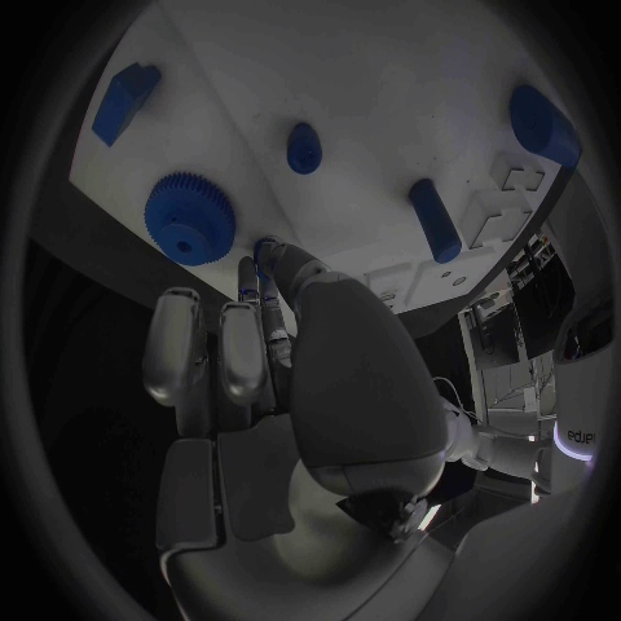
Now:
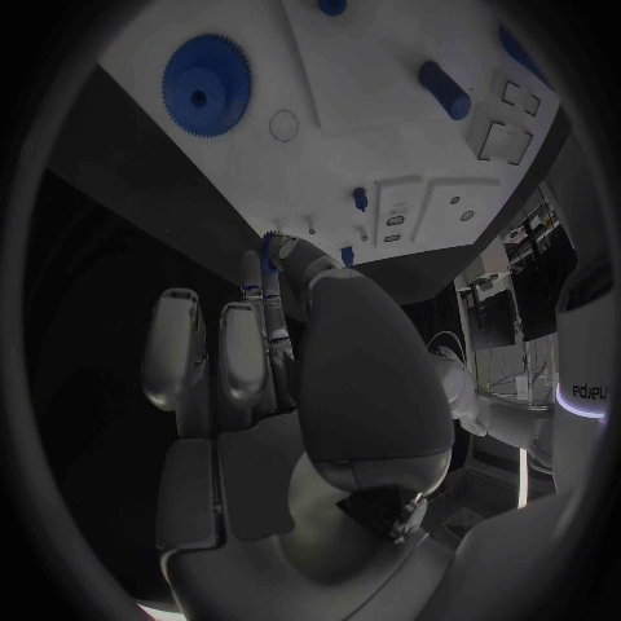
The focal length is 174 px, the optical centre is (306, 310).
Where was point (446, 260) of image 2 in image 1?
[442, 308]
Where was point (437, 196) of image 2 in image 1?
[428, 274]
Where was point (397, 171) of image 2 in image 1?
[386, 264]
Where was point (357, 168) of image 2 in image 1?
[345, 269]
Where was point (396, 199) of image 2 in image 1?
[386, 285]
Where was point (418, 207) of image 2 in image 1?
[409, 283]
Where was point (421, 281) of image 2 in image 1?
[418, 325]
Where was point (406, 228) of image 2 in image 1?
[398, 299]
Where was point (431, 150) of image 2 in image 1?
[421, 243]
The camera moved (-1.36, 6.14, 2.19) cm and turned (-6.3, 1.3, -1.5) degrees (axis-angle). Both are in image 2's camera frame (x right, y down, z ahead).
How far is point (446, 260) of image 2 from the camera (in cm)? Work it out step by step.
Same point in image 1: (442, 308)
Lens distortion: too large to triangulate
Estimated depth ~ 32.4 cm
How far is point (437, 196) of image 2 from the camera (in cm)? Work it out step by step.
Same point in image 1: (428, 274)
Lens distortion: too large to triangulate
Estimated depth ~ 16.1 cm
